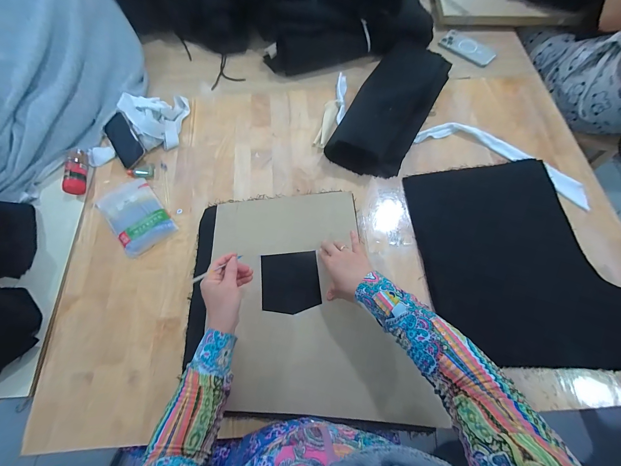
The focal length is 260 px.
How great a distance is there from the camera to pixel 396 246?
1.844 feet

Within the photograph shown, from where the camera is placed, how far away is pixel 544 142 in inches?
25.62

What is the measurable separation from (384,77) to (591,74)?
61.6 centimetres

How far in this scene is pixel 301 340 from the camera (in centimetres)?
49.0

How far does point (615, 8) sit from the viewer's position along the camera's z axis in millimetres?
621

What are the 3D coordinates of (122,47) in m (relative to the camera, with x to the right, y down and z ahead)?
(-0.509, -0.502, 0.705)

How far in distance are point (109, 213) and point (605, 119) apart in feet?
4.425

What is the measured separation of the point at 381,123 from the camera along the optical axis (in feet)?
1.904

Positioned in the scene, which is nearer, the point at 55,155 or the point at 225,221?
the point at 225,221

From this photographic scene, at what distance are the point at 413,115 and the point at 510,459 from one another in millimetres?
632

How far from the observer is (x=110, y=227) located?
585mm

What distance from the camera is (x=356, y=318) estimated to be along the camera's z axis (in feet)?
1.632

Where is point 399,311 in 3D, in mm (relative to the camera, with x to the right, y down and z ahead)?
(128, 112, 375)

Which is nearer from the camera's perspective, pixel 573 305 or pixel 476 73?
pixel 573 305

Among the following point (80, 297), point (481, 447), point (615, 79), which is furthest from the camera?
point (615, 79)

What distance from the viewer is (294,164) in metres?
0.647

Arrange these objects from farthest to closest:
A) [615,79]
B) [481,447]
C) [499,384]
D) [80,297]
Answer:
[615,79] → [80,297] → [499,384] → [481,447]

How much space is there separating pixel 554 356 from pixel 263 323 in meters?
0.533

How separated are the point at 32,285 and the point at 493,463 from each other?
81.7 cm

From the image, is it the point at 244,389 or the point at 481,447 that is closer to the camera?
the point at 481,447

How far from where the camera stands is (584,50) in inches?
30.01

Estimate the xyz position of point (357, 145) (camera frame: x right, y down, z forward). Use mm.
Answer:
(97, -182, 540)

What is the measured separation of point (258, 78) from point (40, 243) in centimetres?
67.7
